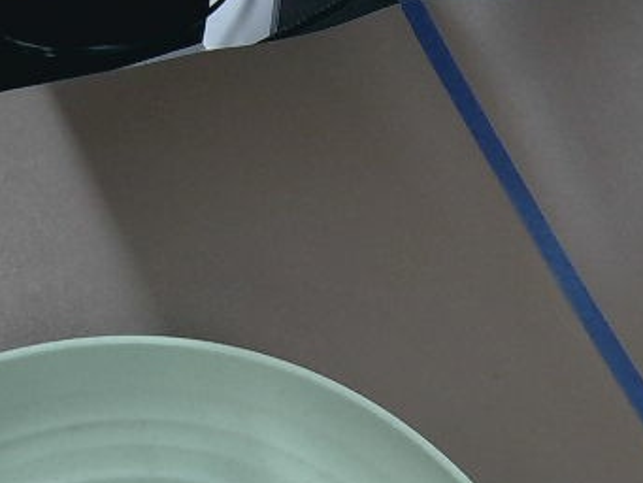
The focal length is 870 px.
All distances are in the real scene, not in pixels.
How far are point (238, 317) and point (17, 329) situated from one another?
0.068 m

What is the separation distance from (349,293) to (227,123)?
79mm

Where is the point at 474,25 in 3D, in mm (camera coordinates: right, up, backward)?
(66, 93, -385)

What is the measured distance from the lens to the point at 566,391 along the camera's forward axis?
0.295m

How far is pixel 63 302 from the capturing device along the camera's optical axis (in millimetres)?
266

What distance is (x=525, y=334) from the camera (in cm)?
30.3

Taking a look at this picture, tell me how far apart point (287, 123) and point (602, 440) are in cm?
15.8

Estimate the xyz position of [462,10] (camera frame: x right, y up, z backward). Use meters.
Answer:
(0.061, 0.100, -0.388)

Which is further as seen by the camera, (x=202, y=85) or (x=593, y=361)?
(x=202, y=85)

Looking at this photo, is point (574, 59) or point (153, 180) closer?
point (153, 180)

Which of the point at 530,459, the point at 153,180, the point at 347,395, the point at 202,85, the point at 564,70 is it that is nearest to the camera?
the point at 347,395

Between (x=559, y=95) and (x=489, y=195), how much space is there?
0.070m

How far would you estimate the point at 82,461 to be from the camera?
22.9 cm

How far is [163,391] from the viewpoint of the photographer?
0.778 feet

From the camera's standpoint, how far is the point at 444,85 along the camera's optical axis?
1.181ft

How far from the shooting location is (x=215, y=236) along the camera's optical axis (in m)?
0.293

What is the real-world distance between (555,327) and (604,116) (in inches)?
4.41

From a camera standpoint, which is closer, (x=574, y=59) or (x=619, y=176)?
(x=619, y=176)

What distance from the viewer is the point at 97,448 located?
231 millimetres

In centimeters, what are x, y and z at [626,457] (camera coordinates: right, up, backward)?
(10.1, -7.2, -28.6)

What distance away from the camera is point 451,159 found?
339 millimetres

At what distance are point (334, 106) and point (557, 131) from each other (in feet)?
0.309

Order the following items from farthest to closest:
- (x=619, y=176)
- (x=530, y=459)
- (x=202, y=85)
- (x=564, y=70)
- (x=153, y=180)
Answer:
(x=564, y=70), (x=619, y=176), (x=202, y=85), (x=153, y=180), (x=530, y=459)
